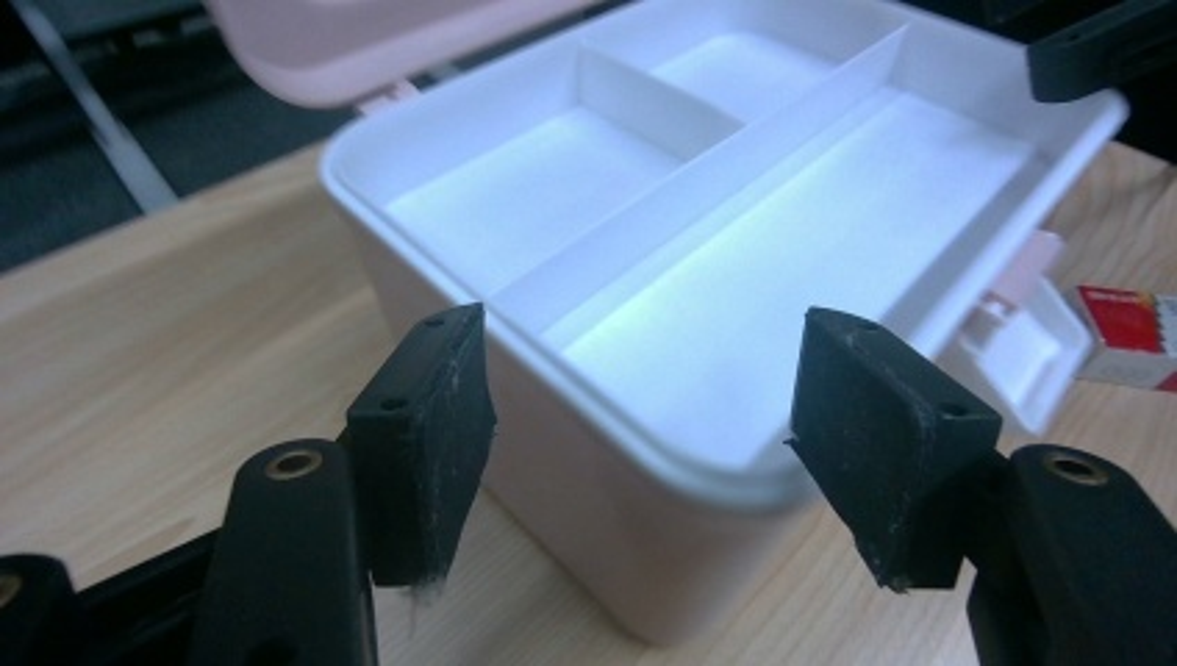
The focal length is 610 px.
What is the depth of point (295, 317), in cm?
29.7
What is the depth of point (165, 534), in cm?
22.7
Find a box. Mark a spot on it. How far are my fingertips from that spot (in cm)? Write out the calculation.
Where the fingertips would meet: pixel (640, 373), depth ≈ 11.4 cm
Box: pixel (1131, 317), depth ≈ 27.9 cm
Forward = object depth − fingertip depth = 27.9 − 11.4 = 16.5 cm
Right of the fingertips ≈ 24.4 cm
Down from the fingertips ≈ -1.5 cm
Distance = √(forward² + right² + down²) = √(16.5² + 24.4² + (-1.5)²) = 29.5 cm
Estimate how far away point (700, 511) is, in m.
0.11
